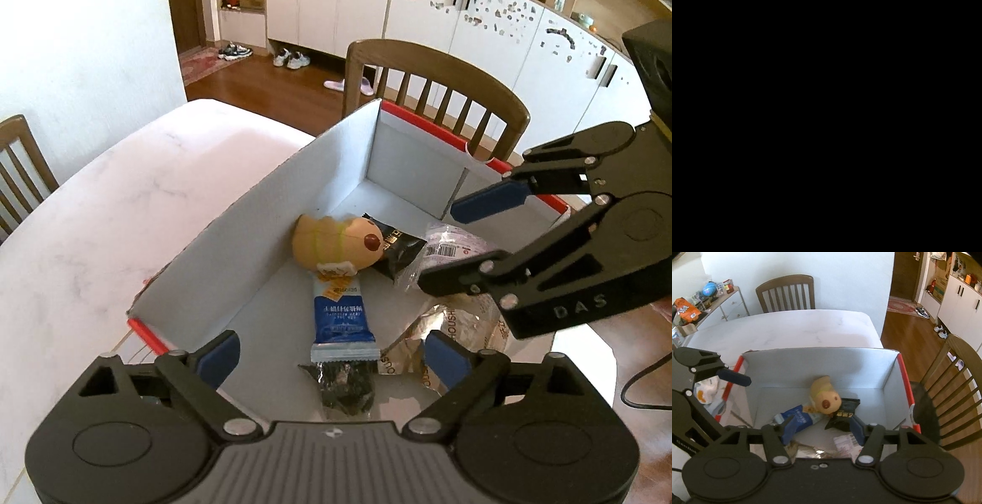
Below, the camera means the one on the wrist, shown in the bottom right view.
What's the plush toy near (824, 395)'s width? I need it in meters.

0.044 m

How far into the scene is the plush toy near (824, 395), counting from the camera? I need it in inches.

8.9 in

